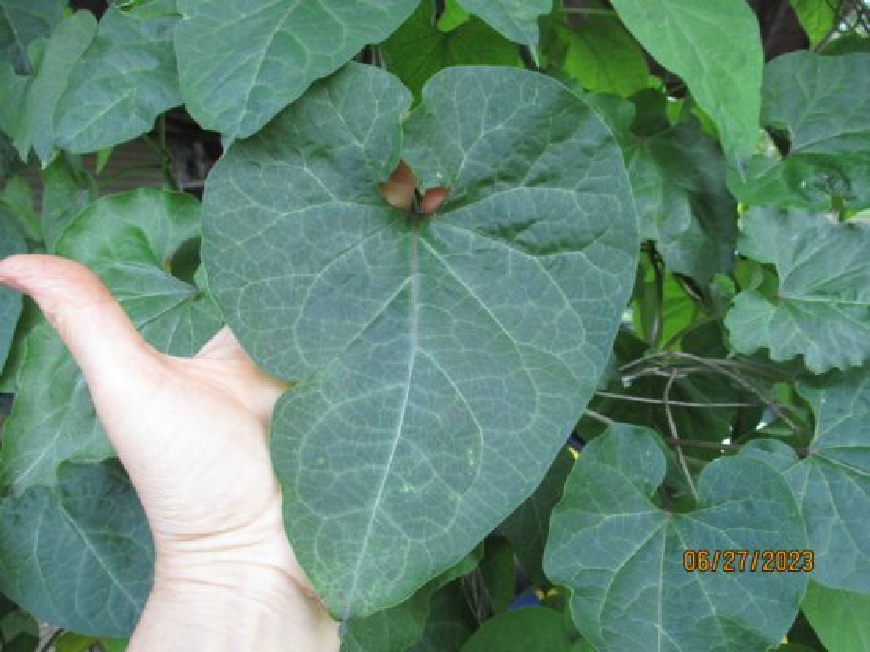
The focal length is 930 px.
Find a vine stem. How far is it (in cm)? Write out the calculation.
Location: (725, 373)
Edge pixels: (640, 358), (797, 427)
Size in the image = sqrt((797 - 640)^2 + (427 - 358)^2) = 171 px
Real size: about 7.6 cm
Distance = focal length * real size / size in the image = 930 * 7.6 / 171 = 41.3 cm
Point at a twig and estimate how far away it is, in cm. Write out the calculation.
Location: (674, 403)
Edge pixels: (596, 394), (756, 406)
Size in the image = sqrt((756 - 596)^2 + (406 - 394)^2) = 160 px
Real size: about 7.0 cm
Distance = focal length * real size / size in the image = 930 * 7.0 / 160 = 40.7 cm
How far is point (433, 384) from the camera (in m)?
0.297
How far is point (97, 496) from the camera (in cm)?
42.0
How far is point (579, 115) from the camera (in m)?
0.304
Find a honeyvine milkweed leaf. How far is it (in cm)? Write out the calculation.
Location: (419, 309)
Edge pixels: (367, 610), (461, 69)
Size in the image = sqrt((461 - 367)^2 + (610 - 69)^2) = 549 px
Real size: about 17.8 cm
Distance = focal length * real size / size in the image = 930 * 17.8 / 549 = 30.2 cm
